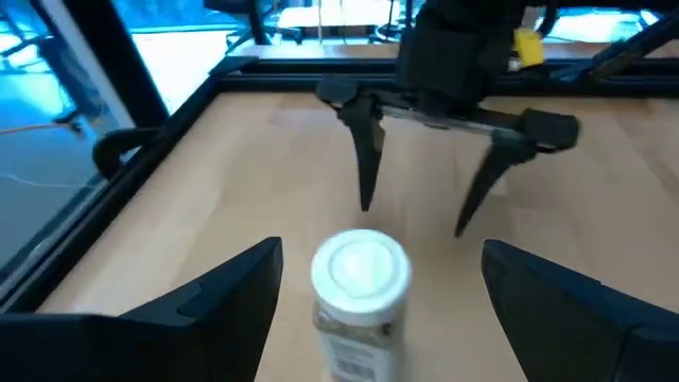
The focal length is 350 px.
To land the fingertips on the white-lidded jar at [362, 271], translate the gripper 0.1 cm left, 3.0 cm down and 3.7 cm forward.
